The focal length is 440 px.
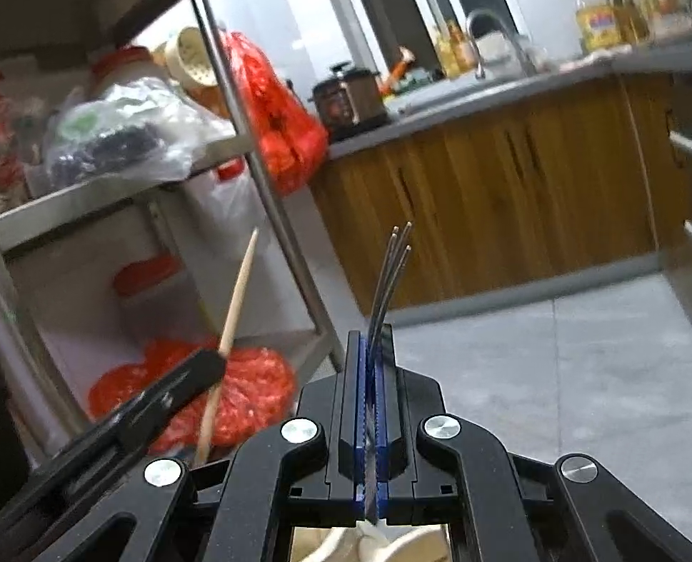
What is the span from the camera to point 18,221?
15.39 inches

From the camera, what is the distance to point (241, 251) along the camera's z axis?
113.0cm

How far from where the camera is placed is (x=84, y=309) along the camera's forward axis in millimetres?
798

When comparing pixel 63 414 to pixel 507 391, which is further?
pixel 507 391

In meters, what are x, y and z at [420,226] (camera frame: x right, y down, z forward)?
(0.273, -0.199, 1.578)

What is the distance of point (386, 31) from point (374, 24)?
7.6 centimetres

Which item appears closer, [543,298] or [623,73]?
[623,73]

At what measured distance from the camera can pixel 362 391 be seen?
10.0 cm

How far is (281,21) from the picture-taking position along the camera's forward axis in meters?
1.690

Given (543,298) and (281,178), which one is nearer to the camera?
(281,178)

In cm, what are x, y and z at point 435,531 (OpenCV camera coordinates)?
(4.9, 14.8, 22.4)

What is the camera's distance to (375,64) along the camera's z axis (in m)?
2.012

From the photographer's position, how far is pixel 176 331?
858 millimetres

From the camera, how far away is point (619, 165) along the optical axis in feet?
3.980

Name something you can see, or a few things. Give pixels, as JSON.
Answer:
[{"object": "metal fork", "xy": [393, 269]}]

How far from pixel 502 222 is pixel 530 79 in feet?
1.654

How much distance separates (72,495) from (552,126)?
1.480m

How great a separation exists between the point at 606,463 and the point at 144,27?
4.683 ft
